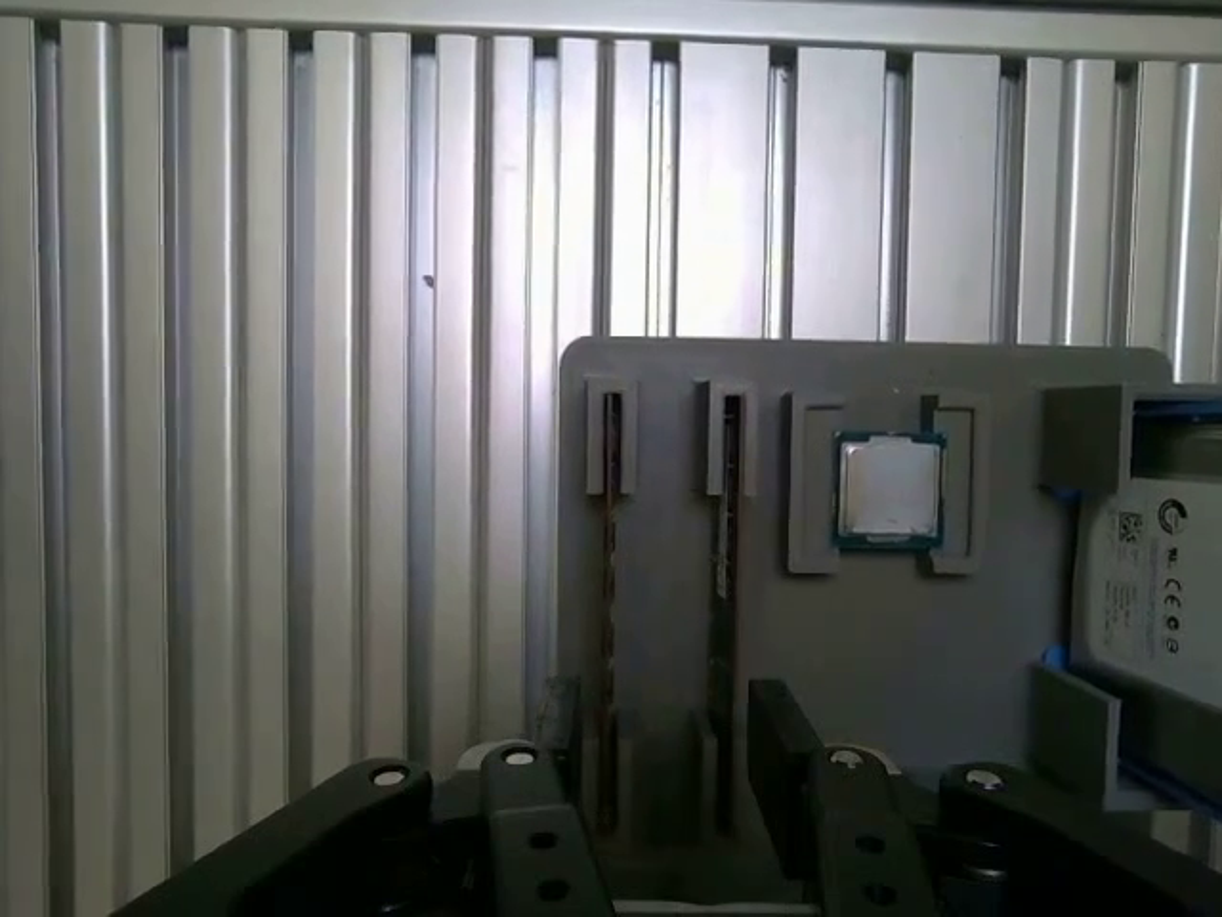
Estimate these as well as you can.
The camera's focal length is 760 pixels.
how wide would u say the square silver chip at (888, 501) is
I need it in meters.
0.033 m

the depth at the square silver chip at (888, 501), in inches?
9.3 in

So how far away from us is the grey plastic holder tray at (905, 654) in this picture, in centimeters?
25.1 cm

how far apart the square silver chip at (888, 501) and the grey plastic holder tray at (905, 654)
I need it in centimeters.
5.5 cm

